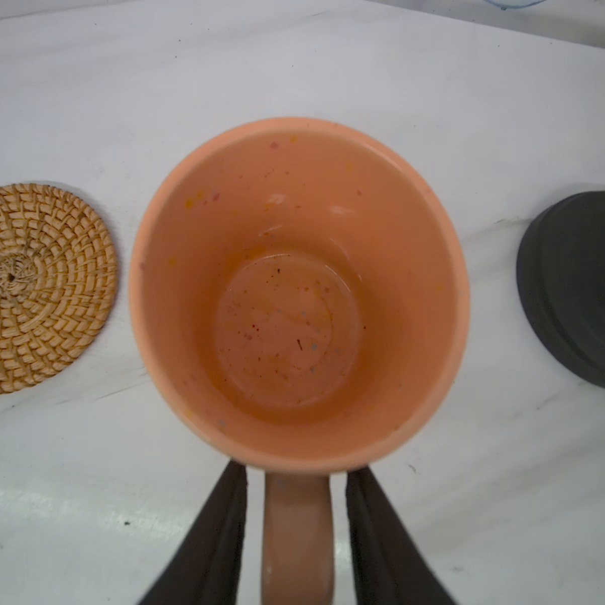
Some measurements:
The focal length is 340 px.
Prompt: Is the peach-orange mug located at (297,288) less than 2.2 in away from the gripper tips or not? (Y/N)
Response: N

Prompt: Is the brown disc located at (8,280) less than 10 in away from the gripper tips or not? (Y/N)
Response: Y

